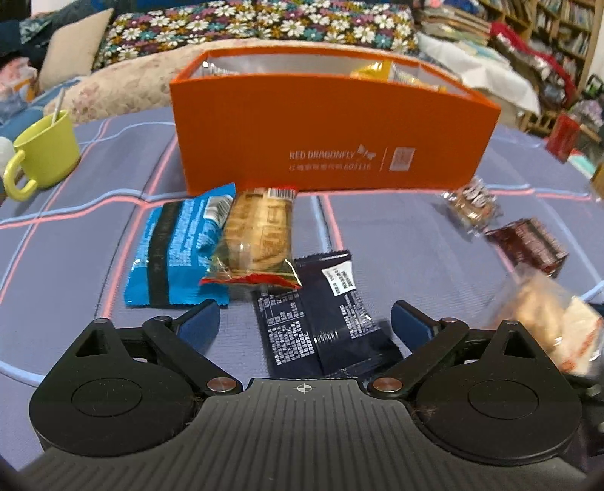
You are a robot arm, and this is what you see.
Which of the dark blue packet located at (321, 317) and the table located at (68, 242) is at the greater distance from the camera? table
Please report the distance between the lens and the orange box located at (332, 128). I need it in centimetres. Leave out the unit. 19.9
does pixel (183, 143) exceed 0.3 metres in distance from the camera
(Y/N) N
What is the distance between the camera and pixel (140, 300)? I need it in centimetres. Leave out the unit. 15.0
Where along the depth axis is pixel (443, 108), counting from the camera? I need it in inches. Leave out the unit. 7.7
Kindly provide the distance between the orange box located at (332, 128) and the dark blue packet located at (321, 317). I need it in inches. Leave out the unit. 5.3
